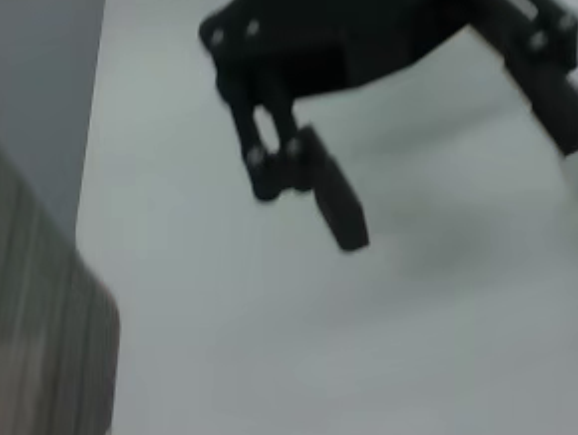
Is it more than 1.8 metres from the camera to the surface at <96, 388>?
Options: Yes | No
No

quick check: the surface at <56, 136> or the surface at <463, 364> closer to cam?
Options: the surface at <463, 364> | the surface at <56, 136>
the surface at <463, 364>

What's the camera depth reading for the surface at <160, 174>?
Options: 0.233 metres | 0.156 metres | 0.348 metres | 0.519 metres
0.519 metres

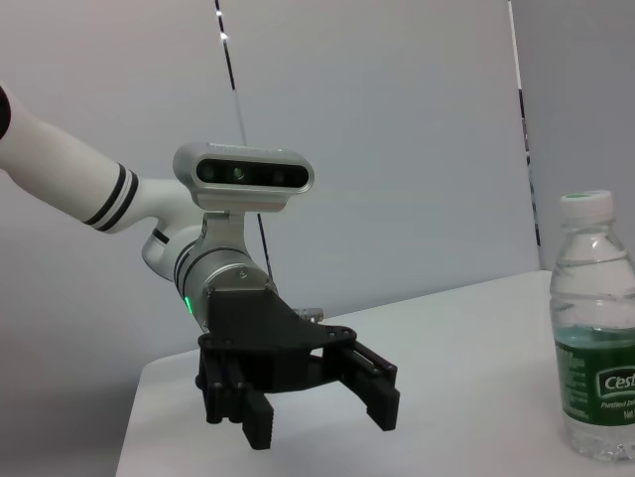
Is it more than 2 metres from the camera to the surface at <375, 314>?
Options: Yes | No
No

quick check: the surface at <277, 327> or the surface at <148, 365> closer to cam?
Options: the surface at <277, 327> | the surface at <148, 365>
the surface at <277, 327>

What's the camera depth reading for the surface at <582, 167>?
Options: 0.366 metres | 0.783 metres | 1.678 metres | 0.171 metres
0.783 metres

